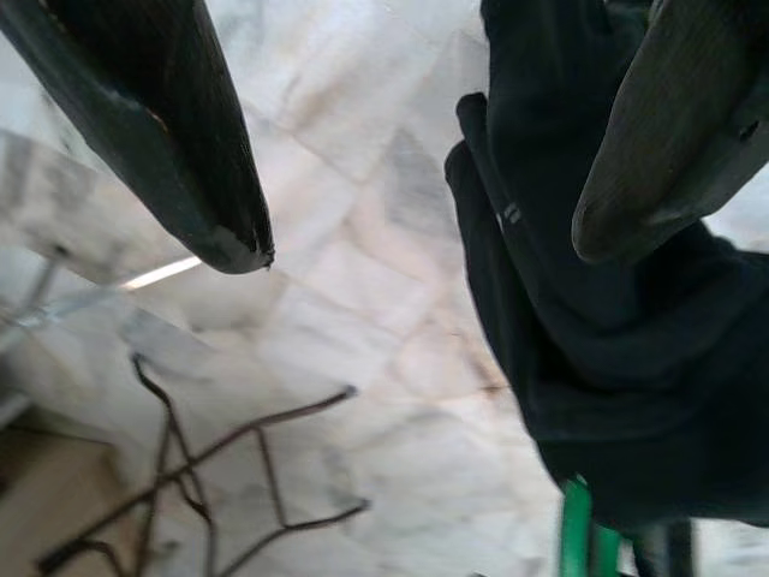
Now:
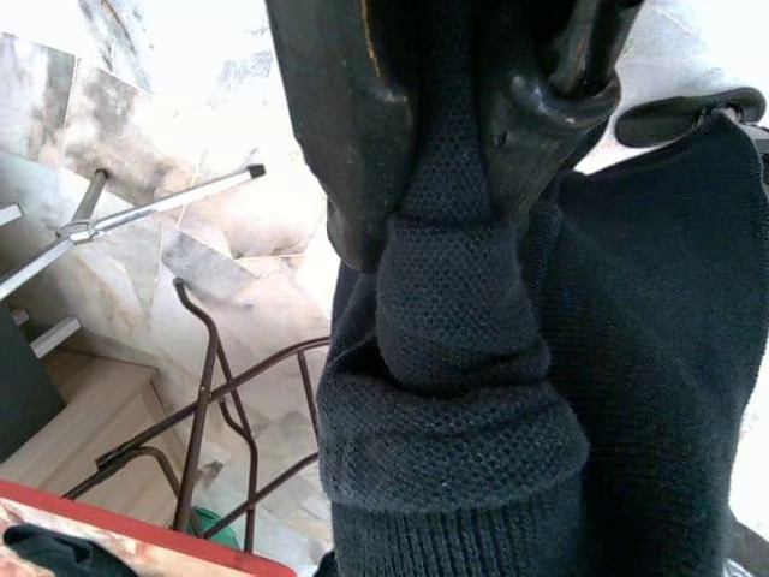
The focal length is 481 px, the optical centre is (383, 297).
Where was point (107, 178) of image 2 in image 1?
[65, 256]
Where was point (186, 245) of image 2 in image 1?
[144, 320]
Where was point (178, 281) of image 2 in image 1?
[134, 356]
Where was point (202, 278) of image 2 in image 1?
[160, 352]
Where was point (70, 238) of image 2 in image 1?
[20, 324]
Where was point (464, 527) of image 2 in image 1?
moved
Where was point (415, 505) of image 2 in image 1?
moved
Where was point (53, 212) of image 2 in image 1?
[4, 287]
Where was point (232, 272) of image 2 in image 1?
[191, 346]
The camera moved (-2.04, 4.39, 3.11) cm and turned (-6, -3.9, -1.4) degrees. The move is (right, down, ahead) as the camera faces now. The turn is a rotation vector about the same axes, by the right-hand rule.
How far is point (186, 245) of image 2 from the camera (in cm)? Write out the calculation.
In image 1: (144, 320)
Lens distortion: small
Corrected for the turn = (144, 320) rotated by (6, 3.9, 1.4) degrees = (183, 264)
Disparity in y = 264 − 245 = 19 px
Pixels from centre = 264 − 297 = -33 px
Depth = (focal length × move down − pixels from centre × move ahead) ÷ disparity = (481 × 4.39 − (-33) × 3.11) ÷ 19 = (2111.59 − (-102.63)) ÷ 19 = 2214.22 ÷ 19 = 116.5 cm
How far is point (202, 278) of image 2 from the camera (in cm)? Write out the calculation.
In image 1: (160, 352)
Lens distortion: small
Corrected for the turn = (160, 352) rotated by (6, 3.9, 1.4) degrees = (199, 296)
Disparity in y = 296 − 278 = 18 px
Pixels from centre = 296 − 297 = -1 px
Depth = (focal length × move down − pixels from centre × move ahead) ÷ disparity = (481 × 4.39 − (-1) × 3.11) ÷ 18 = (2111.59 − (-3.11)) ÷ 18 = 2114.7 ÷ 18 = 117.5 cm
